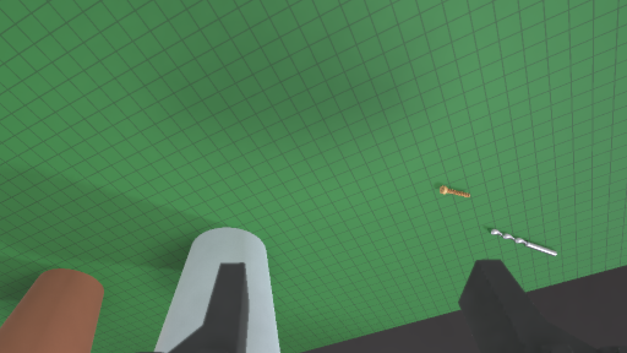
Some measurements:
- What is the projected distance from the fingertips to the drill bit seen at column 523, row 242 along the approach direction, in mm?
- 132 millimetres
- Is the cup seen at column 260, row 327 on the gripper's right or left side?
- left
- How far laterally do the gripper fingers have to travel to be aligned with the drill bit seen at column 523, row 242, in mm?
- right: 169 millimetres
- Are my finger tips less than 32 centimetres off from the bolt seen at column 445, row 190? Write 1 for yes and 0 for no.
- 1
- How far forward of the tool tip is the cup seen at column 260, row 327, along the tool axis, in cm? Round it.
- 5 centimetres
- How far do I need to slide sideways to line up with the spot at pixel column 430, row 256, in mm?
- right: 101 millimetres
